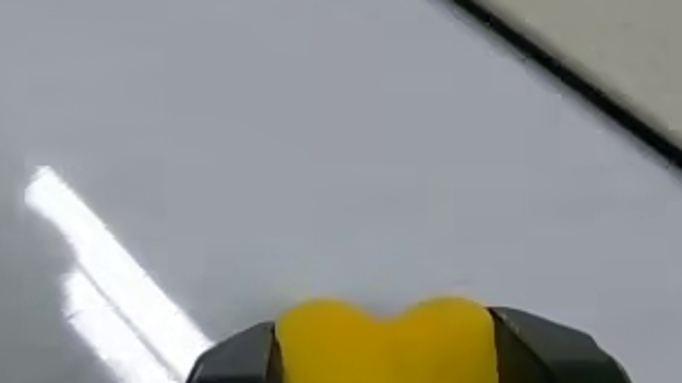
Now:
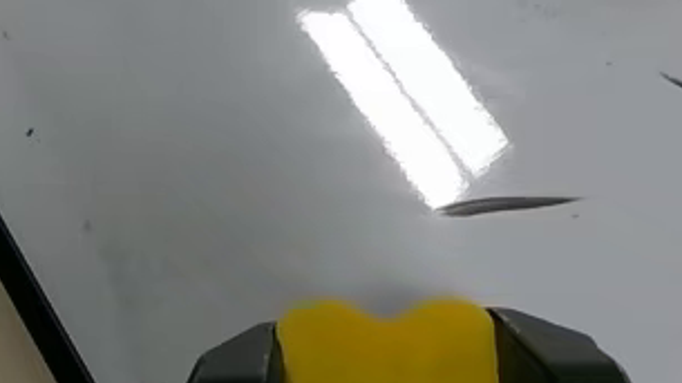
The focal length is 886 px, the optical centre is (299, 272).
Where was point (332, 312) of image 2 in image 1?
moved
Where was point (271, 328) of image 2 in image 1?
on the gripper
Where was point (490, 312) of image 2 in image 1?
on the gripper
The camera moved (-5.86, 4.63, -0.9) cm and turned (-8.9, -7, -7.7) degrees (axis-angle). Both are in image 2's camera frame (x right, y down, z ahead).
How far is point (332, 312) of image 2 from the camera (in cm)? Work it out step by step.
Same point in image 1: it moved, so can't triangulate
Estimated depth ≈ 9.6 cm
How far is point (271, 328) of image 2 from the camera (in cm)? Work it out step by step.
Same point in image 1: it moves with the camera, so can't triangulate
Estimated depth ≈ 9.6 cm
